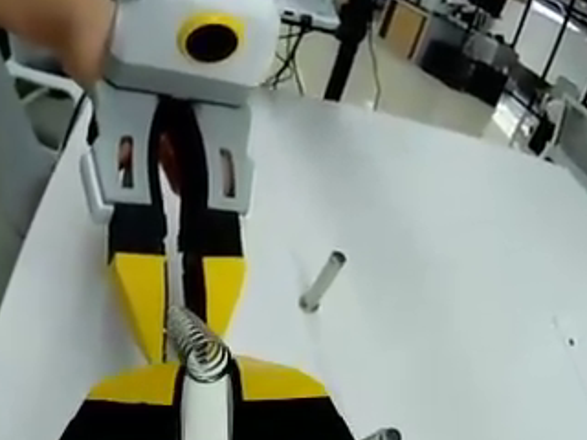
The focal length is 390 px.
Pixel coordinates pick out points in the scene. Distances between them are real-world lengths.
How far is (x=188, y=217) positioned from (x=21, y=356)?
145 millimetres

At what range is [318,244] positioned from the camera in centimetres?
36.5

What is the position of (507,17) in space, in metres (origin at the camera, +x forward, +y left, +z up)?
(4.558, -3.386, 2.792)

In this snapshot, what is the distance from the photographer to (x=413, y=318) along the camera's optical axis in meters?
0.33

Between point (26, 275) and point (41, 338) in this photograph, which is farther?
point (26, 275)

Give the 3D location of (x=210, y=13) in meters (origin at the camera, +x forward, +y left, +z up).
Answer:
(0.135, 0.029, 0.081)

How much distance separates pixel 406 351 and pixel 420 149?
0.42 metres

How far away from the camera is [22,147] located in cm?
27.8

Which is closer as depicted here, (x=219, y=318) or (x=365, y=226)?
(x=219, y=318)

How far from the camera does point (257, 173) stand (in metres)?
0.42

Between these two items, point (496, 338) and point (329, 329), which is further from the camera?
point (496, 338)

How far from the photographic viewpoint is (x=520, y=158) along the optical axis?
0.84m

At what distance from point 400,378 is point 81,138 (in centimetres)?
39.0

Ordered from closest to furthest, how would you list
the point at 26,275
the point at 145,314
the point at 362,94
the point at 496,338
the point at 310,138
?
the point at 145,314 → the point at 26,275 → the point at 496,338 → the point at 310,138 → the point at 362,94

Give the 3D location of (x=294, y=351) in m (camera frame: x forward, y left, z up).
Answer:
(0.269, -0.004, -0.094)

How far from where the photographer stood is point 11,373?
0.18m

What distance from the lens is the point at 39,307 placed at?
21.7 cm

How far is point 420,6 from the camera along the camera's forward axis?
4.46 m

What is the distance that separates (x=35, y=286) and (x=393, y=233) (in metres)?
0.35

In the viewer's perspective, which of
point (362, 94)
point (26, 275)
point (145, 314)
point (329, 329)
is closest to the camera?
point (145, 314)

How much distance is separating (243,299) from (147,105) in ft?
0.56

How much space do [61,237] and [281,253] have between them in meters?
0.19

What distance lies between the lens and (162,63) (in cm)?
15.1
